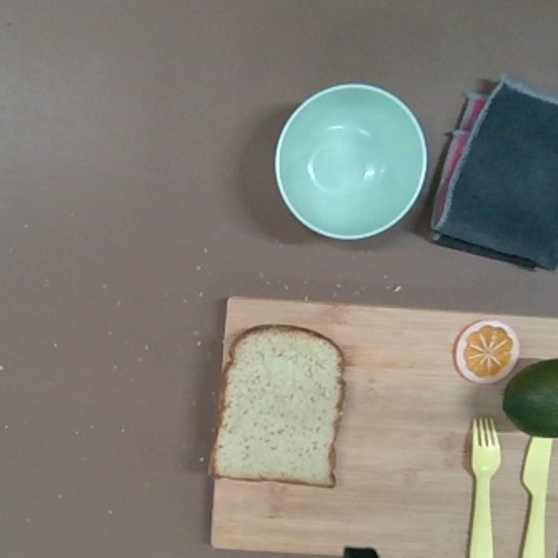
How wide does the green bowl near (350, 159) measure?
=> Approx. 11.7 cm.
